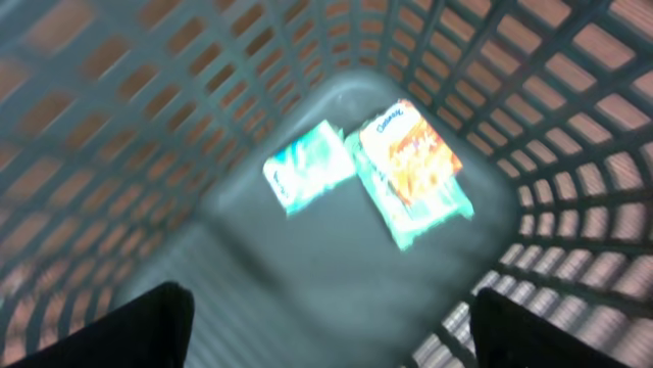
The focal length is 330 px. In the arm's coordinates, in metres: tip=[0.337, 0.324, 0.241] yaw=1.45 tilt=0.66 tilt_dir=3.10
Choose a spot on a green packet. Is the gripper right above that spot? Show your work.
Green packet: pixel (311, 165)
Going straight down, the gripper lands at: (340, 268)
Offset right in the image ~ -0.024 m
Offset up in the image ~ 0.087 m
Image right, in the arm's axes = (cos(yaw), sin(yaw)) = (cos(1.45), sin(1.45)) = (0.121, 0.993)
Image up, in the arm's axes = (-sin(yaw), cos(yaw)) = (-0.993, 0.121)
Move = offset right * image right + offset up * image up = -0.024 * (0.121, 0.993) + 0.087 * (-0.993, 0.121) = (-0.089, -0.013) m
Target = tip + move = (0.337, 0.324) + (-0.089, -0.013) = (0.248, 0.311) m
Distance to move = sqrt((-0.089)**2 + (-0.013)**2) = 0.090 m
Lined up (within 0.02 m)? 0.090 >= 0.02, so no
